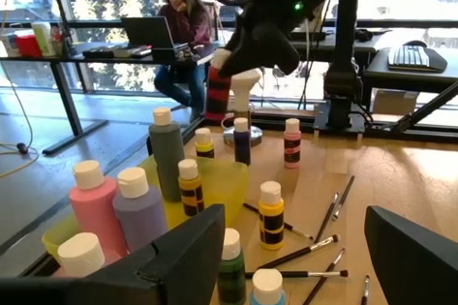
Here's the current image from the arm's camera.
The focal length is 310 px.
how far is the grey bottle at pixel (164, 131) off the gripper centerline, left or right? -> It comes to 170 mm to the left.
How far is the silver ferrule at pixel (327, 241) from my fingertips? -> About 370 mm from the silver ferrule at pixel (327, 241).
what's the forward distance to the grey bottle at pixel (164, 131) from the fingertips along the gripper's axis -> Roughly 381 mm ahead of the tips.
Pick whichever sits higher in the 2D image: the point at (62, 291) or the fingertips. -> In the 2D image, the fingertips appear higher than the point at (62, 291).
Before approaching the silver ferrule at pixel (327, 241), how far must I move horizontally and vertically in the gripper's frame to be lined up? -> The alignment correction needed for the silver ferrule at pixel (327, 241) in the gripper's own frame is 80 mm to the right and 208 mm down.
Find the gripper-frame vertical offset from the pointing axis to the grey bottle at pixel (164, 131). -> The up/down offset of the grey bottle at pixel (164, 131) from the tool axis, in the gripper's own frame, is 64 mm down.
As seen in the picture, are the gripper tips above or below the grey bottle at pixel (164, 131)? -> In the picture, the gripper tips are below the grey bottle at pixel (164, 131).
